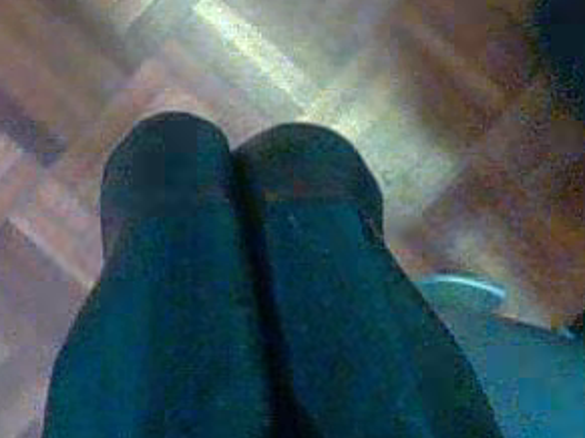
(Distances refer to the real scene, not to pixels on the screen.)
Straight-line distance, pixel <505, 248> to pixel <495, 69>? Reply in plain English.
approx 14.3 cm
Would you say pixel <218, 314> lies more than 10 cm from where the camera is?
nope
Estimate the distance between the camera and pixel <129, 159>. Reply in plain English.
Around 8.7 cm.
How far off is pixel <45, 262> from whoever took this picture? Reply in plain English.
Depth: 62.4 cm.
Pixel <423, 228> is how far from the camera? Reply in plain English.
Looks like 67.2 cm.
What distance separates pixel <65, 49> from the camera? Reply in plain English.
61.2 cm from the camera.
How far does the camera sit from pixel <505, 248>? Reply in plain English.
It's 68.2 cm away.
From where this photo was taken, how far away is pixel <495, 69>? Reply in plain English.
It's 67.5 cm away.
